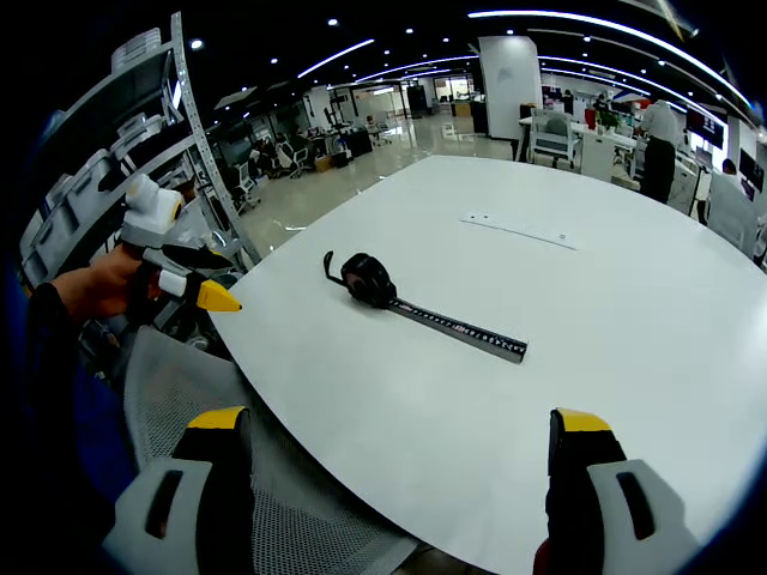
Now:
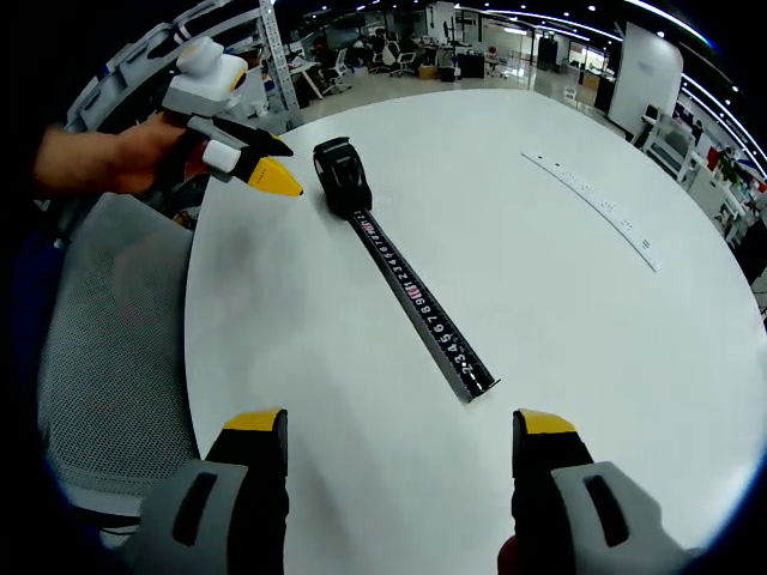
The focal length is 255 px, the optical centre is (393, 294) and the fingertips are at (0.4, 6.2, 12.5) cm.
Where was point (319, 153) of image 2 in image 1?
[353, 269]
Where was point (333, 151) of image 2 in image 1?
[365, 265]
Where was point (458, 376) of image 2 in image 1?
[509, 351]
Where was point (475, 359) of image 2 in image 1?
[511, 341]
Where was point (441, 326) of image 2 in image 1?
[485, 336]
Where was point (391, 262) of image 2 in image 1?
[436, 320]
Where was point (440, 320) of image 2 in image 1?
[482, 334]
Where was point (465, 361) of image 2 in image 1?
[507, 344]
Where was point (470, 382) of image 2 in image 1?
[517, 351]
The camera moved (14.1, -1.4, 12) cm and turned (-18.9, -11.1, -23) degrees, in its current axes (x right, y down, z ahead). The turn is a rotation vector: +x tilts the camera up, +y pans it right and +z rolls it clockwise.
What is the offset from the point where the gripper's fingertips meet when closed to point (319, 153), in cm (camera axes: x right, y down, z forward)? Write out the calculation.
In image 1: (353, 269)
Lens distortion: too large to triangulate
Estimated depth ≈ 24.8 cm
Right of the camera ≈ -8.4 cm
Down from the camera ≈ -15.9 cm
From the fingertips = (right, down, depth) − fingertips = (-8.4, -15.9, 24.8) − (0.4, 6.2, 12.5) = (-8.8, -22.1, 12.3) cm
Between the fingers? no
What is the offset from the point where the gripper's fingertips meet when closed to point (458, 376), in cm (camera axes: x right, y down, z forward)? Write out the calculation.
In image 1: (509, 351)
Lens distortion: too large to triangulate
Estimated depth ≈ 17.4 cm
Right of the camera ≈ 4.7 cm
Down from the camera ≈ 6.0 cm
From the fingertips = (right, down, depth) − fingertips = (4.7, 6.0, 17.4) − (0.4, 6.2, 12.5) = (4.3, -0.2, 4.9) cm
Between the fingers? no
